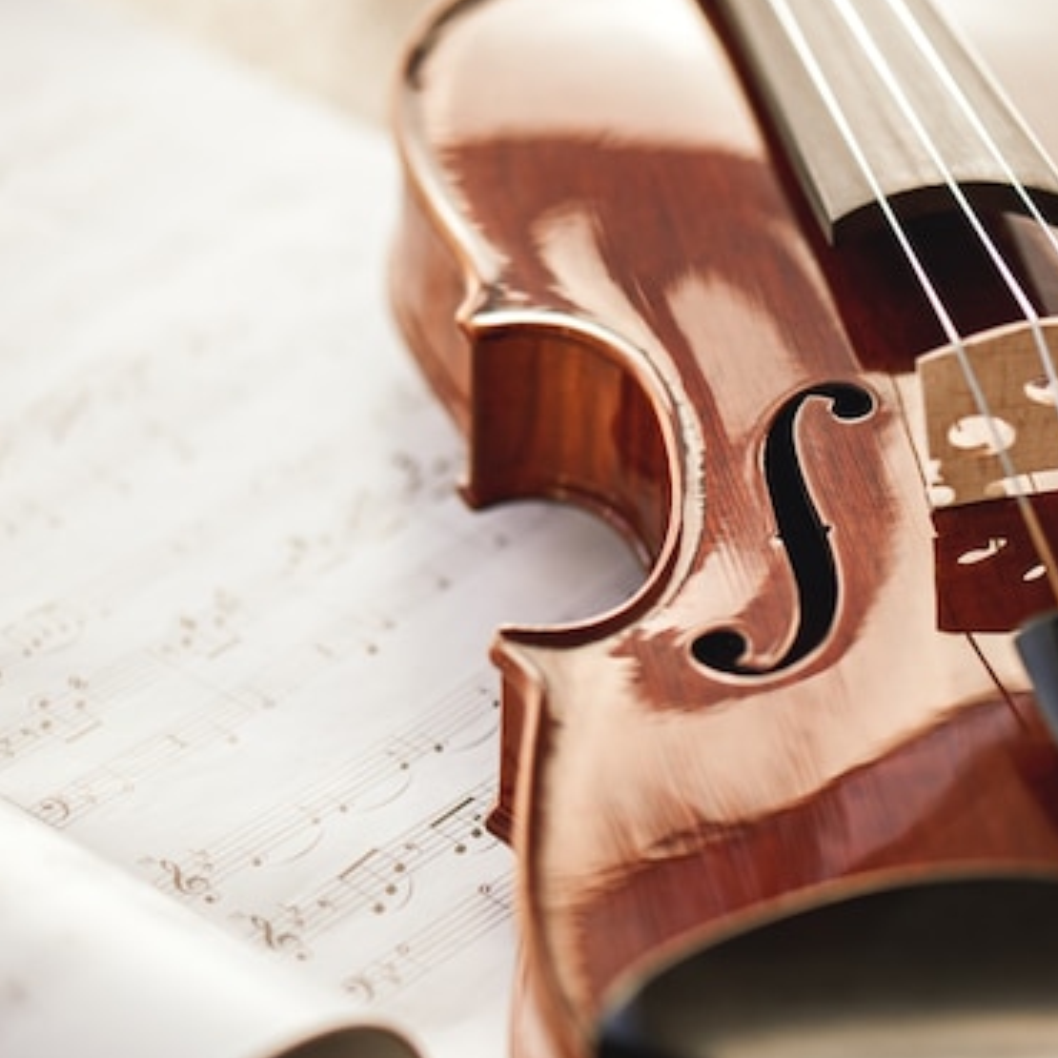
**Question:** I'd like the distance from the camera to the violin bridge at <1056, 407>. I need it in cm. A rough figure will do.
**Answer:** I'd say 41cm.

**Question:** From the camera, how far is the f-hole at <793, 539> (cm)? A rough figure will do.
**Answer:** 42cm.

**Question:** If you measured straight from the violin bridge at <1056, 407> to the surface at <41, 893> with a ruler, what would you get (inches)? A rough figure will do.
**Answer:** Around 6in, point to point.

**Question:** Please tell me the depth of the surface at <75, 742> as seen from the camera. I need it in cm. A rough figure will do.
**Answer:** Depth: 46cm.

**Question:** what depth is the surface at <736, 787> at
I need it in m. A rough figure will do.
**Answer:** About 0.38m from the camera.

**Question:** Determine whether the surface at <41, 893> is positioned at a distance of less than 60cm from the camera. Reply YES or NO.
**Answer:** YES

